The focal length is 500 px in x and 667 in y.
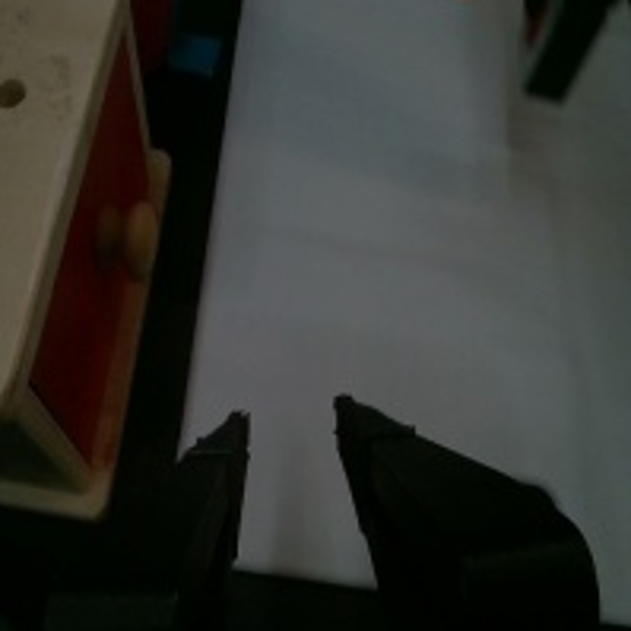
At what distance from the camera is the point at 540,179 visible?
310mm

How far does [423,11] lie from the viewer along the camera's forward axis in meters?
0.35

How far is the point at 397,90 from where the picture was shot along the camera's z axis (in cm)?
31.8

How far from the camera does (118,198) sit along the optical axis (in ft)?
0.68

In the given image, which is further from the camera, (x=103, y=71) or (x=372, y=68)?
(x=372, y=68)

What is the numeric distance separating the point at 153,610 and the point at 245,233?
209 mm

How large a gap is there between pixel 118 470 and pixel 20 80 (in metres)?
0.13

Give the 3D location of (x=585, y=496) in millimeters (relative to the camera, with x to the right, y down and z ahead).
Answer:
(130, 66, 244)

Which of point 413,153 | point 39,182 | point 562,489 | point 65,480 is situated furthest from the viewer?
point 413,153

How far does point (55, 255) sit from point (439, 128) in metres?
0.24

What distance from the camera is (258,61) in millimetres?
310

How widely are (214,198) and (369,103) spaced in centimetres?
10.8

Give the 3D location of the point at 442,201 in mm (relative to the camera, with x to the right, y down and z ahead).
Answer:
(72, -49, 293)

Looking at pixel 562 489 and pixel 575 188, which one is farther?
pixel 575 188

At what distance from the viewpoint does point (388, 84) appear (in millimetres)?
318

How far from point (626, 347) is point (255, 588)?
219mm

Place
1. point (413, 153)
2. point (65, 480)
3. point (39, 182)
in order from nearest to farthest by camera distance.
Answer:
1. point (39, 182)
2. point (65, 480)
3. point (413, 153)

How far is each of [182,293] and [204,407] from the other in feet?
0.16

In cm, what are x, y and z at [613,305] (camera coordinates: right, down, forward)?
(16.5, -0.4, 28.6)

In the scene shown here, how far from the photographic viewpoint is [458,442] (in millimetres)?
244

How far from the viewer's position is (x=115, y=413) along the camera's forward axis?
0.21 meters

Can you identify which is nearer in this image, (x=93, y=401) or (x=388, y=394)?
(x=93, y=401)

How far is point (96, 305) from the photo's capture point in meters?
0.19
